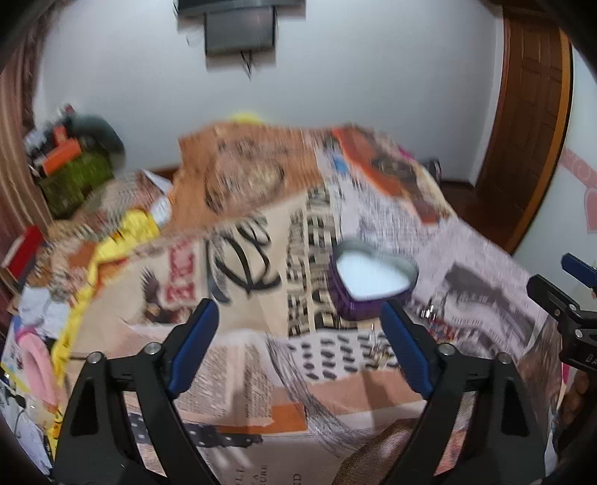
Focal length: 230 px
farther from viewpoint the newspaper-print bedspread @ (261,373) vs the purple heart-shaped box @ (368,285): the purple heart-shaped box
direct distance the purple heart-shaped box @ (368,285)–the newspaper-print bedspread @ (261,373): 5.3 in
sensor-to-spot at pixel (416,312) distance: 8.6 in
